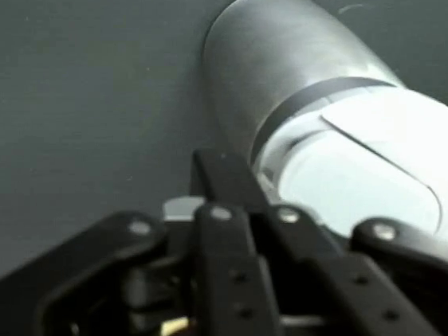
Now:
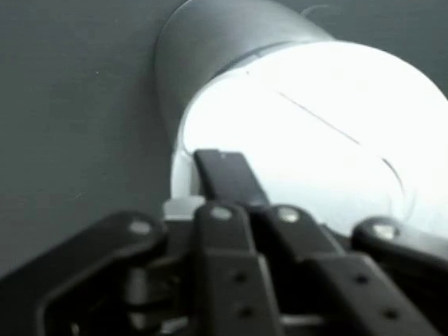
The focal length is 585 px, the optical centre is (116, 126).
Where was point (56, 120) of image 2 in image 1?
[110, 112]
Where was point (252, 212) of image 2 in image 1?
on the gripper
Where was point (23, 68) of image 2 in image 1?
[80, 66]
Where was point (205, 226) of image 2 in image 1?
on the gripper
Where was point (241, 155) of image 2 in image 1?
moved
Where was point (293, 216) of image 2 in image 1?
on the gripper
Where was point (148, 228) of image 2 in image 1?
on the gripper
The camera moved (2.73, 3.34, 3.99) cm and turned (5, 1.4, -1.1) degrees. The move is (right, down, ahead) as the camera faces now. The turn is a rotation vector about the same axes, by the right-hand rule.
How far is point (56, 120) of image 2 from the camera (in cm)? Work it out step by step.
In image 1: (110, 112)
Lens distortion: small
Without the rotation = (110, 112) rotated by (-5, -1.4, 1.1) degrees = (95, 163)
Shift in y = 163 - 120 = 43 px
Pixels from centre = 163 - 126 = 37 px
Depth = (focal length * move down - pixels from centre * move ahead) / shift = (585 * 3.34 - 37 * 3.99) / 43 = (1953.9 - 147.63) / 43 = 1806.27 / 43 = 42.0 cm
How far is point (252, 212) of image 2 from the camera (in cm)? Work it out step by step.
In image 1: it moves with the camera, so can't triangulate
Depth by eye: about 13.3 cm
